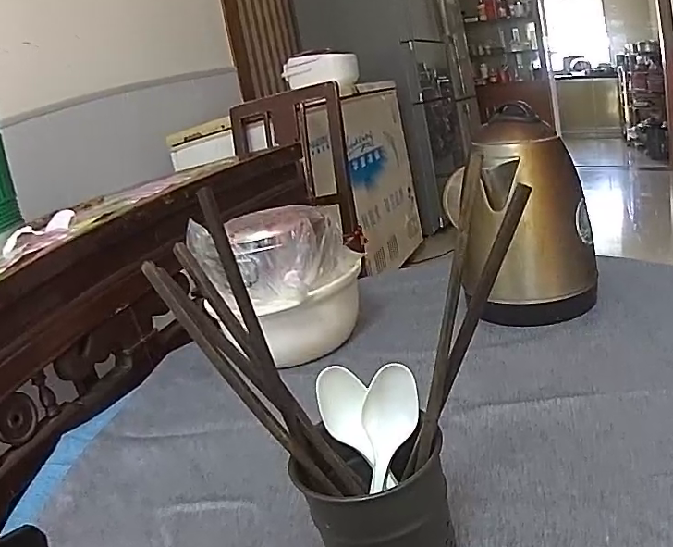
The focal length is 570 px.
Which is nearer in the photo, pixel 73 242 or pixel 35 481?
pixel 35 481

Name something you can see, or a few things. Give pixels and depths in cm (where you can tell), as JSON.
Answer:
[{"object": "dark round utensil holder", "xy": [388, 539], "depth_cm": 25.2}, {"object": "bagged pot", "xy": [273, 254], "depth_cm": 57.8}, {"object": "bronze kettle", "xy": [532, 227]}]

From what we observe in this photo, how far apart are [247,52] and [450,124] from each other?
51.99 inches

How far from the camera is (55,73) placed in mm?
1691

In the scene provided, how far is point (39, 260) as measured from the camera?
1.935ft

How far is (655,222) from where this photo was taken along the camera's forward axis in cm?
274.0

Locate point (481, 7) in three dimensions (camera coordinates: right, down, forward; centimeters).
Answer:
(105.5, -223.7, 422.0)

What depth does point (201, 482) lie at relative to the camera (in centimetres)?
45.2

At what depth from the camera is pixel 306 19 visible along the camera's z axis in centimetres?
296.2

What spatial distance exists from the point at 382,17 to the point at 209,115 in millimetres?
1072

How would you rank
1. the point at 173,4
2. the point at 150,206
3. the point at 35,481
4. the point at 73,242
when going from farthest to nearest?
1. the point at 173,4
2. the point at 150,206
3. the point at 73,242
4. the point at 35,481

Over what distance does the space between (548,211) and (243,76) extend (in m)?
2.371

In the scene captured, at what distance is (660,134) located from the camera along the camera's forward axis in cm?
412.0

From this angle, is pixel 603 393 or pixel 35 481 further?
pixel 35 481

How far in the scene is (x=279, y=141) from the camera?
1.779 m

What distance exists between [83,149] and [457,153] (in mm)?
2291

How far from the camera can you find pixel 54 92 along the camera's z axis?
1.691m

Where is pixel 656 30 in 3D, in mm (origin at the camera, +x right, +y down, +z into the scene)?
(2402, -2144, 3801)
